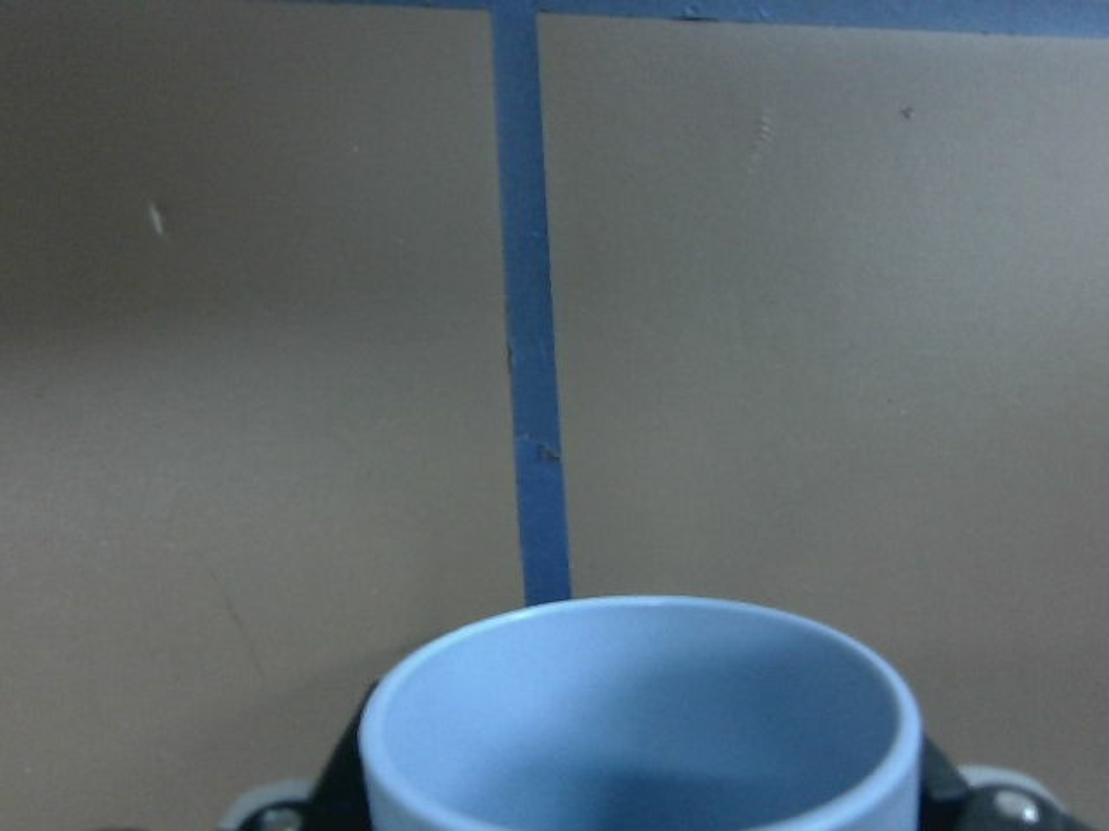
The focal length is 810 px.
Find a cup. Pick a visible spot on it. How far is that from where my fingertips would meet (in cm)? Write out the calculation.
Where the fingertips would meet: at (617, 707), depth ≈ 16.0 cm
Cup: at (602, 714), depth ≈ 14.4 cm
Forward = object depth - fingertip depth = 14.4 - 16.0 = -1.6 cm
Right of the fingertips ≈ -0.4 cm
Down from the fingertips ≈ -0.5 cm
Total distance = sqrt(forward^2 + right^2 + down^2) = sqrt((-1.6)^2 + (-0.4)^2 + (-0.5)^2) = 1.7 cm
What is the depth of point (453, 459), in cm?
16.7
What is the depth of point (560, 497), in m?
0.170
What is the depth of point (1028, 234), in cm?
19.0
